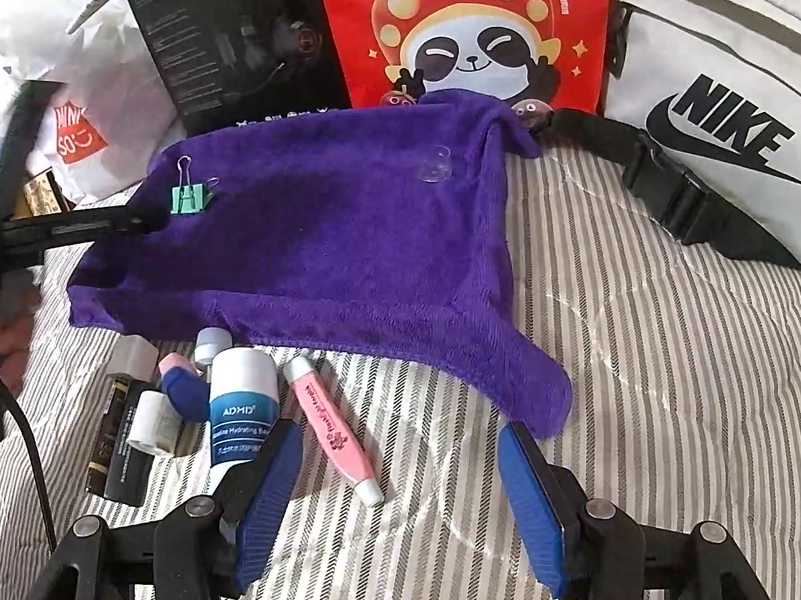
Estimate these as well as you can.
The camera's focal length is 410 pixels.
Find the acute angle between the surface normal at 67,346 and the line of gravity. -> 0°
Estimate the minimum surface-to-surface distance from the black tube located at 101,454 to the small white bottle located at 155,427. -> 23 mm
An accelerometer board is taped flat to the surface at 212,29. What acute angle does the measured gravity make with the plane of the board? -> 0°
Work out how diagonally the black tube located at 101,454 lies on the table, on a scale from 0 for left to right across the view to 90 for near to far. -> 89°
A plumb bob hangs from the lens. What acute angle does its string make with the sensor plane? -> 51°
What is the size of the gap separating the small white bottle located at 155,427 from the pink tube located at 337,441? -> 69 mm
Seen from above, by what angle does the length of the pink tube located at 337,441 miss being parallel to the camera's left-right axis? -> 58°
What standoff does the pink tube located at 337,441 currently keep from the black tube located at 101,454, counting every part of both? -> 113 mm
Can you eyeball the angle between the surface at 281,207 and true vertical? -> 89°
